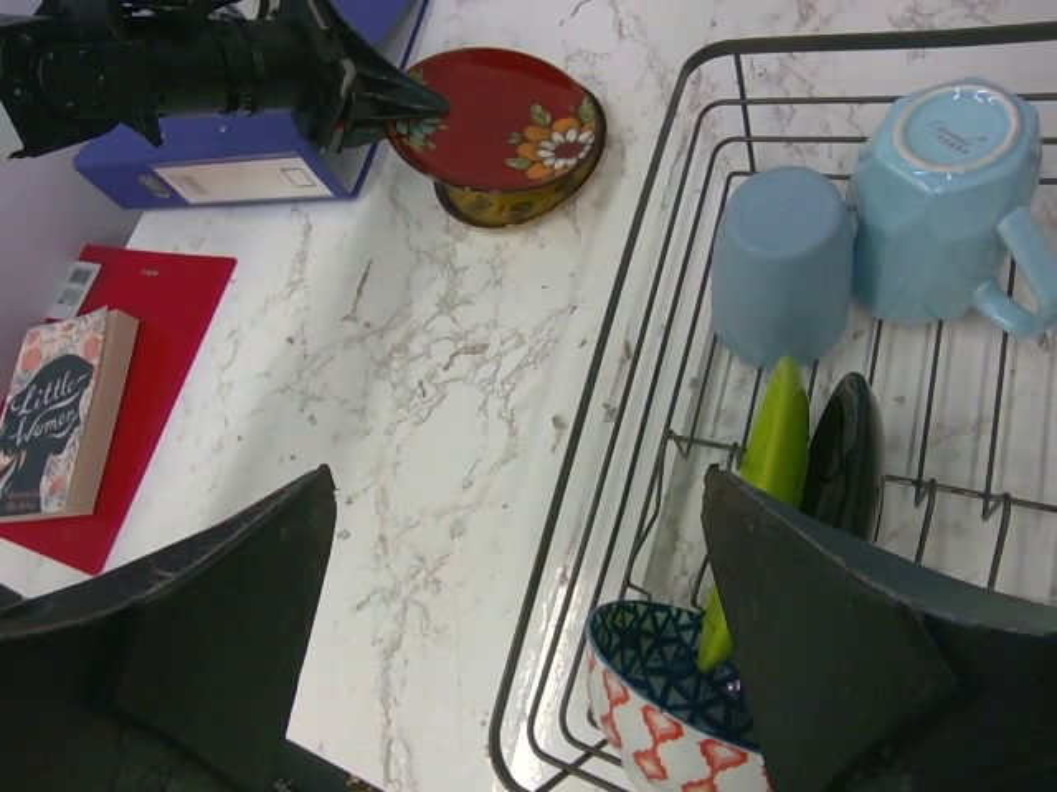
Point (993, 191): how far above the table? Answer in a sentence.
Its height is 12.5 cm.
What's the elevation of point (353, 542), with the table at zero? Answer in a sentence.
Its height is 0.0 cm.
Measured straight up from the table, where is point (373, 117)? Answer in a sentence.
It's 11.2 cm up.
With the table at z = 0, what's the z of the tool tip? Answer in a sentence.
The drop is 26.7 cm.
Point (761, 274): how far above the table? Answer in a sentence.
It's 11.7 cm up.
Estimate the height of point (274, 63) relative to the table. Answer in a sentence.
Its height is 17.6 cm.
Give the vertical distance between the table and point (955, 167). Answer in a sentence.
It's 13.5 cm up.
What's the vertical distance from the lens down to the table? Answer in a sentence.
The camera is at 40.3 cm.
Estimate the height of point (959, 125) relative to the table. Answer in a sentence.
It's 13.4 cm up.
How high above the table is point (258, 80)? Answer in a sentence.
Its height is 17.7 cm.
